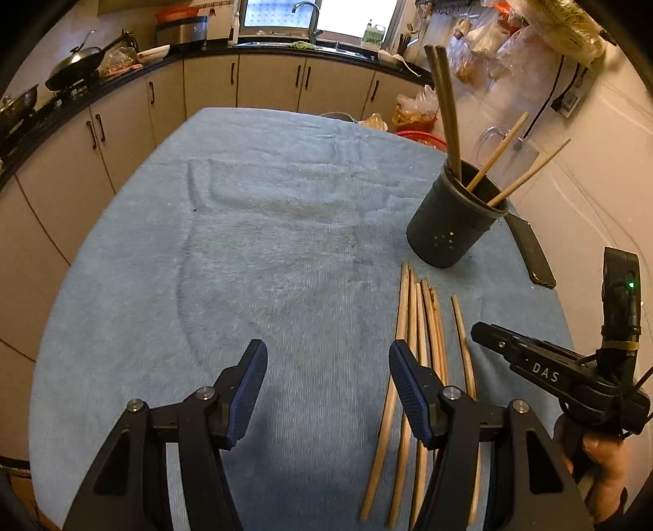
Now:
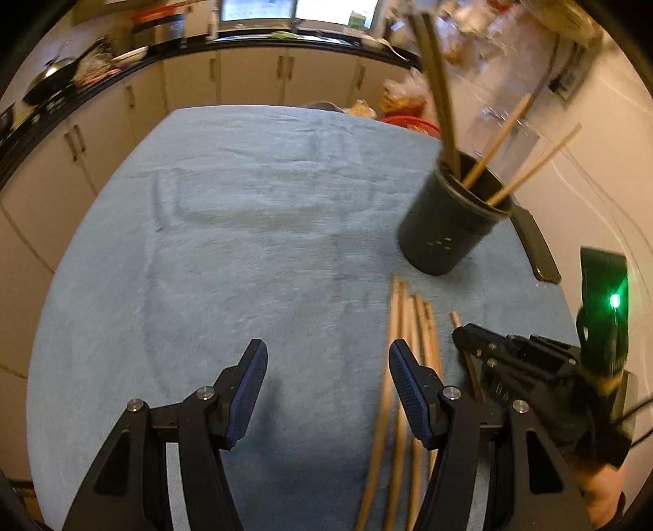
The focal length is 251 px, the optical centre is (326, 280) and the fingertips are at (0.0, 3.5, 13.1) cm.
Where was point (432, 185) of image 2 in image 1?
[438, 187]
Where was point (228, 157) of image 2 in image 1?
[256, 154]
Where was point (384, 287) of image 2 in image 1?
[396, 272]
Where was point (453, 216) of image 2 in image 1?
[456, 214]
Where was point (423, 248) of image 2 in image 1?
[429, 243]
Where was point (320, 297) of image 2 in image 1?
[341, 276]
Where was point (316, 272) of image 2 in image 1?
[337, 255]
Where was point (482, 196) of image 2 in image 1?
[482, 198]
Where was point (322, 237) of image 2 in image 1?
[342, 227]
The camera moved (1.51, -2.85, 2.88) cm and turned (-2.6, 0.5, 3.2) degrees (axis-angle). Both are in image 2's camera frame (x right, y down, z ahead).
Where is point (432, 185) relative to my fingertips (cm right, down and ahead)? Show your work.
Match in image 1: (438, 187)
Lens distortion: too large to triangulate
Depth ≈ 17.8 cm
Right of the camera ≈ 8.6 cm
Down from the camera ≈ -7.6 cm
From the fingertips = (right, down, depth) - fingertips = (8.6, -7.6, 17.8) - (0.0, 3.5, 13.1) = (8.6, -11.1, 4.7) cm
Between the fingers? no
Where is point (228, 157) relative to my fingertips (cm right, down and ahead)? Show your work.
Match in image 1: (256, 154)
Lens distortion: too large to triangulate
Depth ≈ 27.3 cm
Right of the camera ≈ -12.4 cm
Down from the camera ≈ -15.6 cm
From the fingertips = (right, down, depth) - fingertips = (-12.4, -15.6, 27.3) - (0.0, 3.5, 13.1) = (-12.4, -19.1, 14.2) cm
Between the fingers? no
